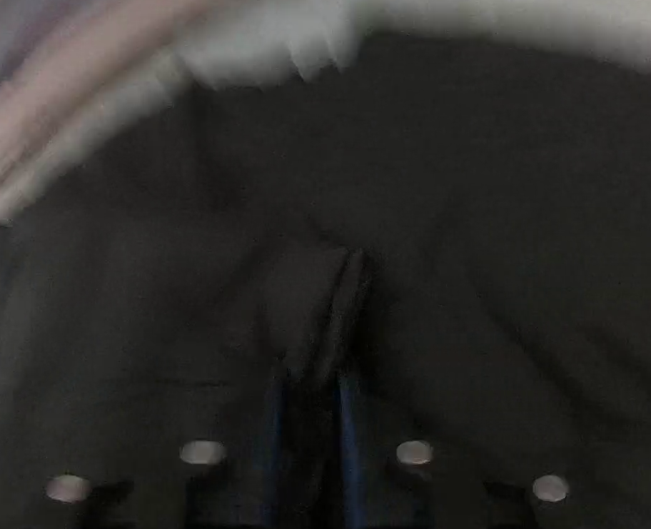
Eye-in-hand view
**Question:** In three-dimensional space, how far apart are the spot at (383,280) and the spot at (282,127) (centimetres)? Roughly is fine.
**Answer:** Roughly 10 cm.

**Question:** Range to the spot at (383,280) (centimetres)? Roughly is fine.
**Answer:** Roughly 14 cm.

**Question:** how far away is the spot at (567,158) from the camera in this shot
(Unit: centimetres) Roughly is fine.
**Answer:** Roughly 13 cm.

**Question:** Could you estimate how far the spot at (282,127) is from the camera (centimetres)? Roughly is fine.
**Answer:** Roughly 21 cm.

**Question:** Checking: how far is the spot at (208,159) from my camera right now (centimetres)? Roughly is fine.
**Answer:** Roughly 21 cm.

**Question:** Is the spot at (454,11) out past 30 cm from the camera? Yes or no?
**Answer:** No.

